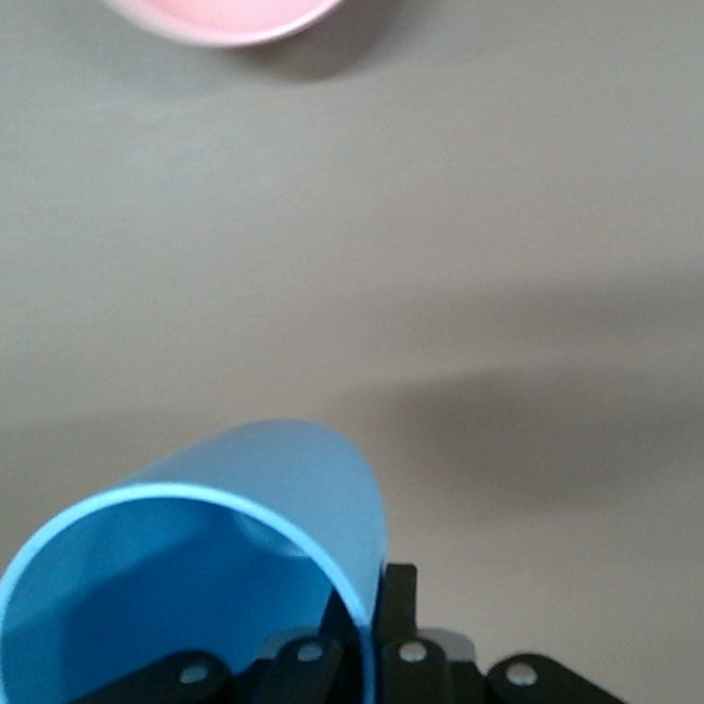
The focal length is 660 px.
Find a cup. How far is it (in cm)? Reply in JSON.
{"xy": [221, 548], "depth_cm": 22.2}
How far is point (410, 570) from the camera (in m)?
0.15
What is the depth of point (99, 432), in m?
0.36
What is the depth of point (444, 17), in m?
0.31
